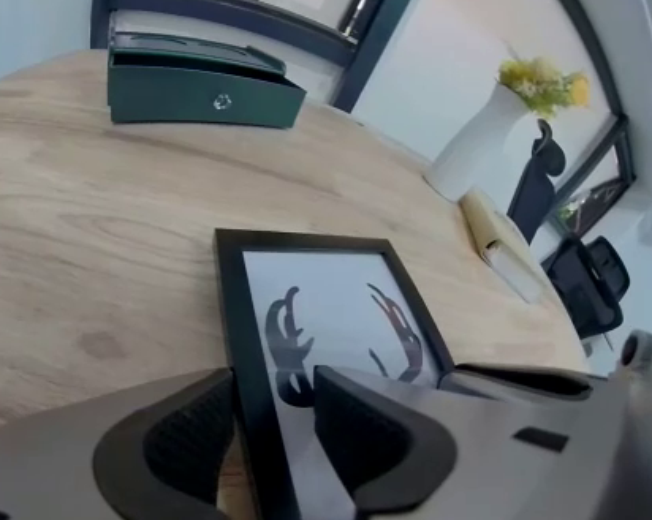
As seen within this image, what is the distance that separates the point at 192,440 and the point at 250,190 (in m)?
0.177

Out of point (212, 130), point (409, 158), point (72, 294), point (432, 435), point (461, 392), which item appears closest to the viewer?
point (432, 435)

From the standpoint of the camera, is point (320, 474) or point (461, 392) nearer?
point (320, 474)

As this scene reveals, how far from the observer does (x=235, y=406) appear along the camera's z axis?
0.090m

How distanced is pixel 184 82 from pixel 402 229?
0.918 feet

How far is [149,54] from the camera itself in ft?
0.532

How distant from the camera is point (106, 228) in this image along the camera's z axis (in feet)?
0.339

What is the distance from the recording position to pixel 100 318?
78 millimetres

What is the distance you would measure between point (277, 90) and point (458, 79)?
956 millimetres

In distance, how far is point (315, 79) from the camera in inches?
29.14

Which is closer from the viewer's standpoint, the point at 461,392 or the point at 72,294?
the point at 72,294

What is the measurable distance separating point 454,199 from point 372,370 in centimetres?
45.2

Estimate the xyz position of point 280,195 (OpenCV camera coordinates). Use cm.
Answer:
(-3.9, -5.8, 20.3)

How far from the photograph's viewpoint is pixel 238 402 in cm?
9.0

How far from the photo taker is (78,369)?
61 millimetres

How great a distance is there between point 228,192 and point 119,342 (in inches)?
5.29

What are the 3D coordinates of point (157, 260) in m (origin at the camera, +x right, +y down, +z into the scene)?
(-0.093, 0.000, 0.111)

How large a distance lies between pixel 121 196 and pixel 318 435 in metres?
0.184

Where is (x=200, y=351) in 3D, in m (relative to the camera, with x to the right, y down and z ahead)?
(-0.057, 0.044, 0.097)

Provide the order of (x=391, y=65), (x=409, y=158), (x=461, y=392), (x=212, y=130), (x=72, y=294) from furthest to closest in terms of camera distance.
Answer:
(x=391, y=65)
(x=409, y=158)
(x=212, y=130)
(x=461, y=392)
(x=72, y=294)

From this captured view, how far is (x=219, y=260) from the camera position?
0.398ft

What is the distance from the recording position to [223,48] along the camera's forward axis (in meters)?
0.292

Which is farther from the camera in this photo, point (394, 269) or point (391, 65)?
point (391, 65)
